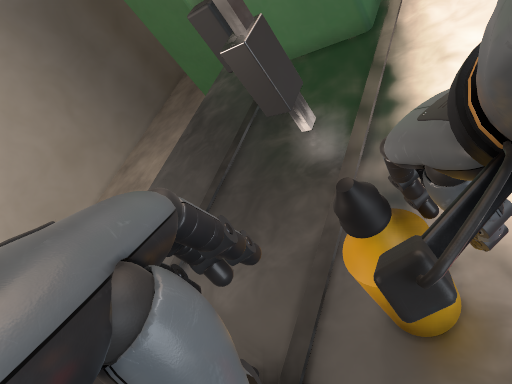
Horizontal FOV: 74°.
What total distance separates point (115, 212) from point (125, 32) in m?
4.420

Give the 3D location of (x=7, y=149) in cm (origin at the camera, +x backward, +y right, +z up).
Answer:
(-294.5, -217.2, 37.2)

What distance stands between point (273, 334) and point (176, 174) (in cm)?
49.7

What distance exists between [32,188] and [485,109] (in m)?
3.637

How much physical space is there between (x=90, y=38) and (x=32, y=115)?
1.059 metres

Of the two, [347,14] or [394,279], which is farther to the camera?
[347,14]

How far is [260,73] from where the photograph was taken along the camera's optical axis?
48.3cm

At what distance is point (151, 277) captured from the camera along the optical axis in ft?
0.289

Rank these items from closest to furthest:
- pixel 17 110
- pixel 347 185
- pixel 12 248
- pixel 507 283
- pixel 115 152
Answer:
pixel 12 248 < pixel 347 185 < pixel 507 283 < pixel 17 110 < pixel 115 152

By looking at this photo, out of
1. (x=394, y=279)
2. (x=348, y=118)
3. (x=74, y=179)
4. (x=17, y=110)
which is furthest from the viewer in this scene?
(x=74, y=179)

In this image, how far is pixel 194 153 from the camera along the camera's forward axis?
815mm

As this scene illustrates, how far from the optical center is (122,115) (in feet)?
12.384

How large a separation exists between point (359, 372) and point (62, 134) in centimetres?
364.4

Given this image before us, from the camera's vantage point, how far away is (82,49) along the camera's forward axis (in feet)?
11.401

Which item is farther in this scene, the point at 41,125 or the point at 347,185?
the point at 41,125

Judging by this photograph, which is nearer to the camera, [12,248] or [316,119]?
[12,248]

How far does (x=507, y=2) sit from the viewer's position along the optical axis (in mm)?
79

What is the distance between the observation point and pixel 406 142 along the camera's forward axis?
20.5 centimetres

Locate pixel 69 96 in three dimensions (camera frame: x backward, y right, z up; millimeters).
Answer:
(-3357, -1858, 951)

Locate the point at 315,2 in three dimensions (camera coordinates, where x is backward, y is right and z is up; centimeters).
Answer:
(-68.6, 12.1, 38.6)

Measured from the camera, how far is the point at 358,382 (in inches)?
12.75

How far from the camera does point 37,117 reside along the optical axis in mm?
3133

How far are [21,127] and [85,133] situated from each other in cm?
55.8
